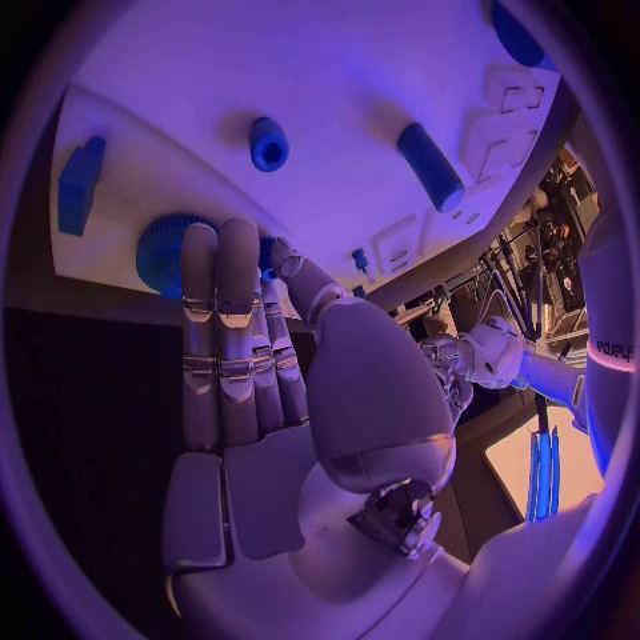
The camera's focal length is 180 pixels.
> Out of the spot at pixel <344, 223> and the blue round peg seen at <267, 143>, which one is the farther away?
The spot at pixel <344, 223> is deeper.
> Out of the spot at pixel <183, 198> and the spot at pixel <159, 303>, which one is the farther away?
The spot at pixel <159, 303> is further away.
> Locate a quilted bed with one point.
I don't see a quilted bed.
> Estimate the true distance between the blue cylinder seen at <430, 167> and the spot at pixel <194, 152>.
Approximately 9.9 cm.
